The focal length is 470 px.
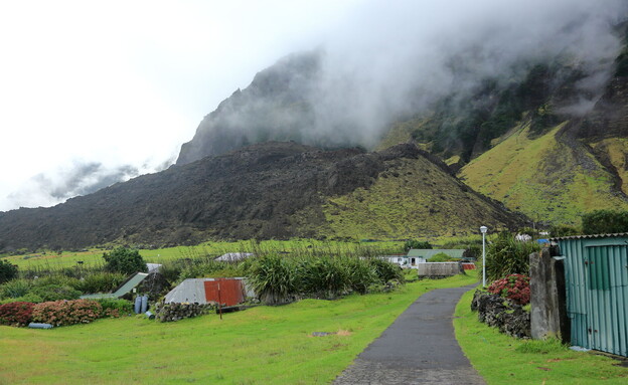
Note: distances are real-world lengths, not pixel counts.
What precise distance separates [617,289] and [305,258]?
25.8 m

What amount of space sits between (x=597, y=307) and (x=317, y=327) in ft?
42.0

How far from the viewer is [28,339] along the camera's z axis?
21.9 meters

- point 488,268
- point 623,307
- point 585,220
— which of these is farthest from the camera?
point 585,220

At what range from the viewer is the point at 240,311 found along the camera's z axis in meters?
29.7

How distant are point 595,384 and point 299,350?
855 cm

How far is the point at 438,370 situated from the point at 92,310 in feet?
87.0

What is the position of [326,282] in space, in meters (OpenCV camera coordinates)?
(0.88, 6.36, 32.84)

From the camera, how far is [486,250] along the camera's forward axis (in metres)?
28.5

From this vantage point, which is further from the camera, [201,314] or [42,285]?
[42,285]

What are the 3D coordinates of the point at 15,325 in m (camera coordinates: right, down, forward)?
(-17.82, 7.93, 27.94)

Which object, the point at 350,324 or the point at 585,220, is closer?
the point at 350,324

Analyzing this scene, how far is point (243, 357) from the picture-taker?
587 inches

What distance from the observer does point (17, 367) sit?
14.5m

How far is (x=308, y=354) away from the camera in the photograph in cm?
1391

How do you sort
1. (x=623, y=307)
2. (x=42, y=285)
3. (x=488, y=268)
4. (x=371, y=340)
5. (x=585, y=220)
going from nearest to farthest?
(x=623, y=307) → (x=371, y=340) → (x=488, y=268) → (x=42, y=285) → (x=585, y=220)

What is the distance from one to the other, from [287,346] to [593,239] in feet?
32.7

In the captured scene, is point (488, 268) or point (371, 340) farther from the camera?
point (488, 268)

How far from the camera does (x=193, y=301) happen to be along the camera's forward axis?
101ft

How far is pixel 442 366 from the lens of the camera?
11.2m

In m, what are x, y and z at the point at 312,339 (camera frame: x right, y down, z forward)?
(-0.06, 5.50, 17.52)

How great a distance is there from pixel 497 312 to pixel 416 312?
292 inches

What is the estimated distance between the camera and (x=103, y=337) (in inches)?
920
